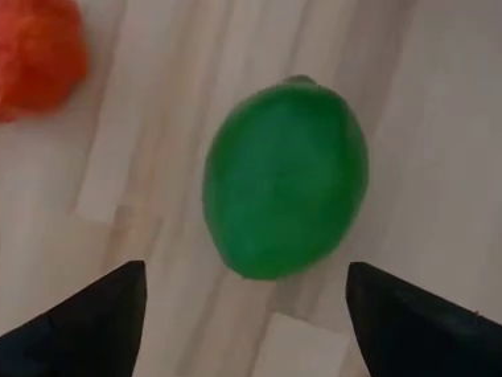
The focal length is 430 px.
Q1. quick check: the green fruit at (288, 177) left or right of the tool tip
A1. right

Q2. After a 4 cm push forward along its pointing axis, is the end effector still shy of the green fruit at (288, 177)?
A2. Yes

